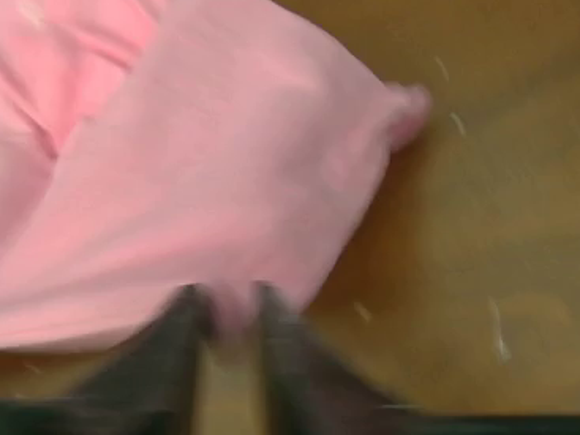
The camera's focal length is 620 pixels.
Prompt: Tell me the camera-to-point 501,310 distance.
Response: It's roughly 0.297 meters from the lens.

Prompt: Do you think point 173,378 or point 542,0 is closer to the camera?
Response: Pretty sure it's point 173,378.

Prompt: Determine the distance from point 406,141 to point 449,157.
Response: approx 0.022 meters

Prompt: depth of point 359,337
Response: Approximately 0.315 meters.

